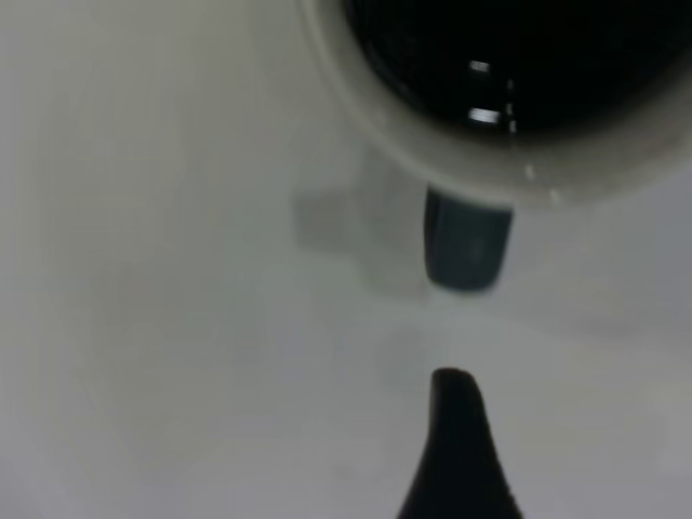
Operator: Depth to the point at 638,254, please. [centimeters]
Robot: 23.7 centimeters.
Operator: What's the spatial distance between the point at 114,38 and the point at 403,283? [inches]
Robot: 5.3 inches.
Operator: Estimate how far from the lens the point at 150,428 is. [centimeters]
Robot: 31.5 centimeters.
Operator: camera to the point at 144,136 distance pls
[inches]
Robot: 9.5 inches.
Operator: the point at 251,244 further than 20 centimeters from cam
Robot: Yes.
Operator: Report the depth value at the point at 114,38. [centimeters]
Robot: 22.5 centimeters.
